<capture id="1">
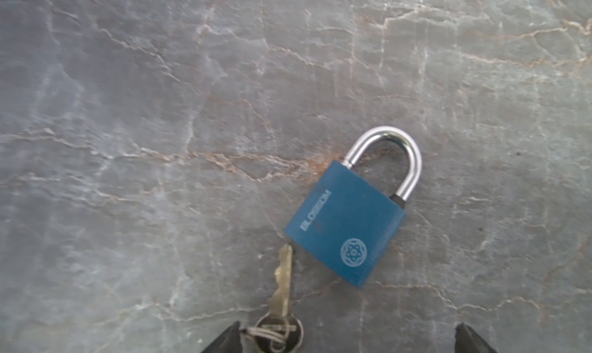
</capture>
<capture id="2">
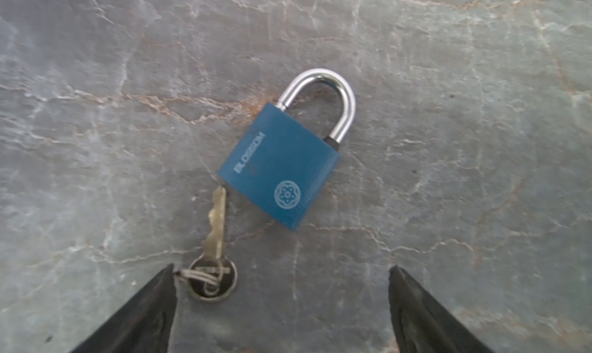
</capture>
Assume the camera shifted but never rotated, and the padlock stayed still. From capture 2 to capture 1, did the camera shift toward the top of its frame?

Yes.

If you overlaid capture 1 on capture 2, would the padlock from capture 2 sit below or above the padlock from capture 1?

Above.

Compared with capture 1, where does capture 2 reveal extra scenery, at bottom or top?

Bottom.

